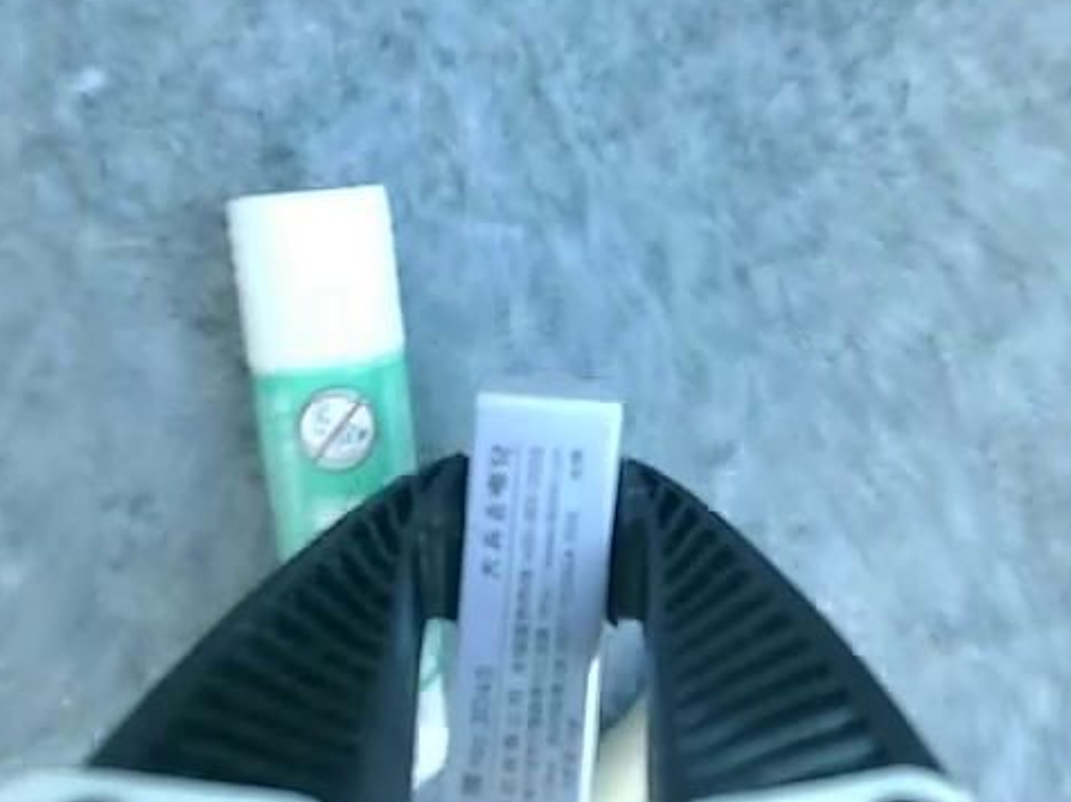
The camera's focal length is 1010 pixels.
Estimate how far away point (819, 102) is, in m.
0.139
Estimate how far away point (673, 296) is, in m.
0.143
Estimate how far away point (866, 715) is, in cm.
8.6
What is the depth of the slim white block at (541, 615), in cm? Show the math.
Real size ≈ 1.7 cm
Endpoints: (458, 609), (606, 621)
Size in pixels = sqrt((606 - 458)^2 + (621 - 609)^2) = 148 px
Distance from the camera = focal length * real size / size in pixels = 1010 * 1.7 / 148 = 11.6 cm
